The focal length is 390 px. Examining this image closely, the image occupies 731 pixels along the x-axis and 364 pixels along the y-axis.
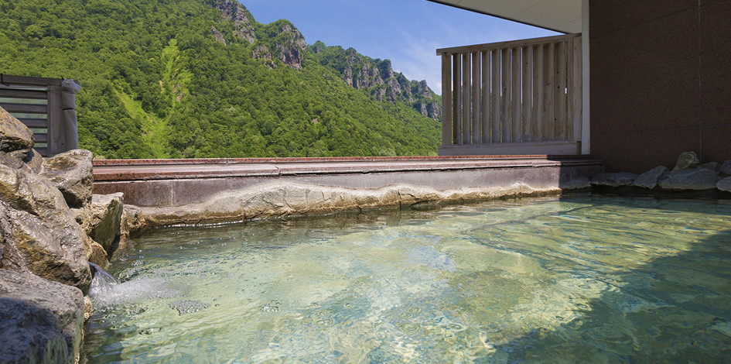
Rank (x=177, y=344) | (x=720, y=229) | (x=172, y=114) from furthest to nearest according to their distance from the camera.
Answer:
1. (x=172, y=114)
2. (x=720, y=229)
3. (x=177, y=344)

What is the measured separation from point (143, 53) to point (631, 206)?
69.5 meters

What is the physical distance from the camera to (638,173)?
6512mm

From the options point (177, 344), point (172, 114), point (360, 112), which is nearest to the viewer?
point (177, 344)

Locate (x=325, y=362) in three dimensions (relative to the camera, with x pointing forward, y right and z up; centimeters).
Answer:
(135, -14, -63)

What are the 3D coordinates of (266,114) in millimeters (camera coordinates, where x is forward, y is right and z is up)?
(54125, -13906, 9506)

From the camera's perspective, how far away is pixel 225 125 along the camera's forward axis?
49.5 metres

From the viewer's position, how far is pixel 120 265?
245 cm

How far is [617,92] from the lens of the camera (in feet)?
22.3

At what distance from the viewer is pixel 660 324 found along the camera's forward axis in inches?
61.1

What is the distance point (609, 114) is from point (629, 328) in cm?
661

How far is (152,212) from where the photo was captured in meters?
3.44

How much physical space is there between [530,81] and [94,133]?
145 ft

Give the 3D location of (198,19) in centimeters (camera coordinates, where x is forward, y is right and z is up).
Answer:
(6894, -2989, 2899)

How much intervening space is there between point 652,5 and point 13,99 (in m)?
8.72

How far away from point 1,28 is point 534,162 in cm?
6661

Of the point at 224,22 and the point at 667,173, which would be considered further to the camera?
the point at 224,22

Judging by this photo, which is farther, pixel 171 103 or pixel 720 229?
pixel 171 103

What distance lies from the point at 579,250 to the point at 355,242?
1.63 m

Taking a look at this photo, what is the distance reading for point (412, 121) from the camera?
3113 inches

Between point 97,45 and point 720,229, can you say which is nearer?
point 720,229

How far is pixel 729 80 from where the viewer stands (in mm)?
5434

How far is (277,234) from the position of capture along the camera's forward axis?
132 inches
